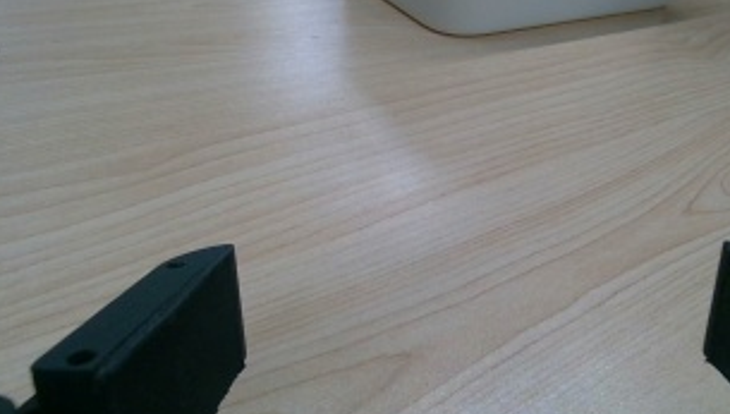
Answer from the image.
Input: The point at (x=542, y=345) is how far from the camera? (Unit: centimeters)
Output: About 15.3 cm
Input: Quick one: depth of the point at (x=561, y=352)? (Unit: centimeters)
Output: About 15.1 cm
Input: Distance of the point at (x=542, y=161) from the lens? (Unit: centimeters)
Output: About 23.0 cm
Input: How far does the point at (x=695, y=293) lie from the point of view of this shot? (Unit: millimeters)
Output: About 170 mm
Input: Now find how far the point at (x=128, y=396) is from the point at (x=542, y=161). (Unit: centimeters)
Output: About 20.3 cm
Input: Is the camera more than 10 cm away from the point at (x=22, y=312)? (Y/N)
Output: Y
